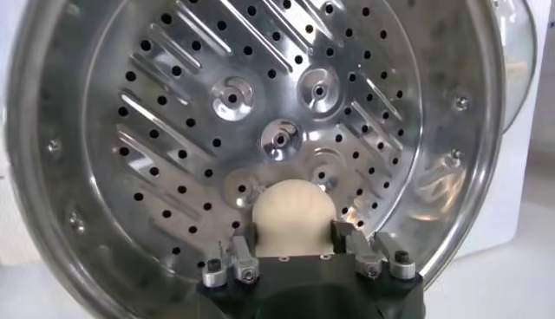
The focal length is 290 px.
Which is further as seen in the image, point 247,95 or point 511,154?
point 511,154

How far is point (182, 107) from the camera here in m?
0.21

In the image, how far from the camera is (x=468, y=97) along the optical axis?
21.3cm

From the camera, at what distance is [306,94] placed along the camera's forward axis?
0.767 feet

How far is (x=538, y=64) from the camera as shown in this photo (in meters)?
0.50

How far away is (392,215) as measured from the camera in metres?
0.28

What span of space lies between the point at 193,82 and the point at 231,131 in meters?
0.04

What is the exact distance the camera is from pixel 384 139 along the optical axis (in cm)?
26.6

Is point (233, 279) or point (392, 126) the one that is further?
point (392, 126)

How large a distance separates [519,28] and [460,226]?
0.46 m

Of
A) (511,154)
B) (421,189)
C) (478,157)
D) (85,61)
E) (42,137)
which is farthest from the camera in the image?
(511,154)

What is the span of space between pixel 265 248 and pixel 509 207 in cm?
56.5

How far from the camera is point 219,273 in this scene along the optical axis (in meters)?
0.14

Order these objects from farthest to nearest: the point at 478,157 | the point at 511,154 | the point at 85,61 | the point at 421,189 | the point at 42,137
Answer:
the point at 511,154, the point at 421,189, the point at 478,157, the point at 85,61, the point at 42,137

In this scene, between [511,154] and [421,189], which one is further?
[511,154]

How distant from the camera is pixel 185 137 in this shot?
0.21 meters

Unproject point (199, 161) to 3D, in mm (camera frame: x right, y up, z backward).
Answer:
(-62, 2, -222)

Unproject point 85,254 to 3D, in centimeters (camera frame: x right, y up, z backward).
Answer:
(-11.7, -5.4, -17.0)

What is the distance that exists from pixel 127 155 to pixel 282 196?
0.12 m

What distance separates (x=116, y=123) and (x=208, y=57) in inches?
3.11

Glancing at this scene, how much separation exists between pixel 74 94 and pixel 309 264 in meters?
0.17

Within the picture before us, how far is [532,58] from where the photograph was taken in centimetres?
49.5

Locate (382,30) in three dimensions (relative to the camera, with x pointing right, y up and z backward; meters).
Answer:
(0.086, 0.112, -0.237)
